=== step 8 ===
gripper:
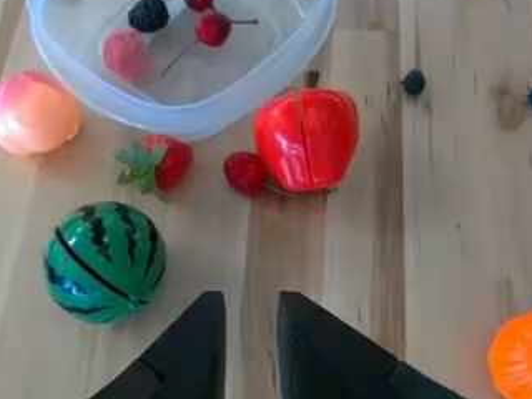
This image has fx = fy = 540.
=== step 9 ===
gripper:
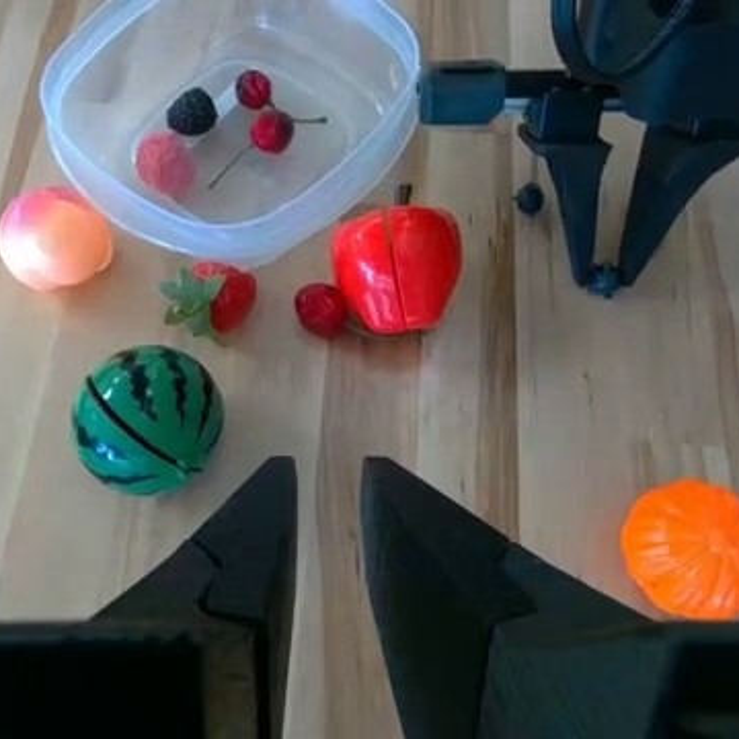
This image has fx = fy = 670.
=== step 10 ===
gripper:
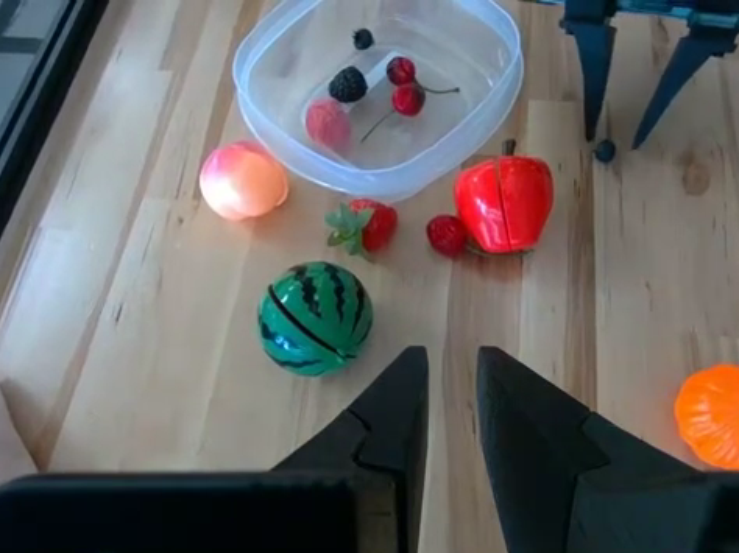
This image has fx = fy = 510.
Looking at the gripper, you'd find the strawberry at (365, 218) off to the left in this shot.
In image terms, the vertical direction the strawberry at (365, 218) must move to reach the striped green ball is down.
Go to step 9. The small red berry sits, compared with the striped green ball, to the right in the photo.
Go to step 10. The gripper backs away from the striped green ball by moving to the right.
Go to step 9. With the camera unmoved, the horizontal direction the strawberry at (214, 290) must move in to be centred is right.
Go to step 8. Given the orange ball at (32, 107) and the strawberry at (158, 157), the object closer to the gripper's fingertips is the strawberry.
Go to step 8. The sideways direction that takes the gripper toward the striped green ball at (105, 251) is left.
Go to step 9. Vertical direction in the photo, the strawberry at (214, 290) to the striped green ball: down.
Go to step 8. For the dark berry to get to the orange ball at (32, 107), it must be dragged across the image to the left.
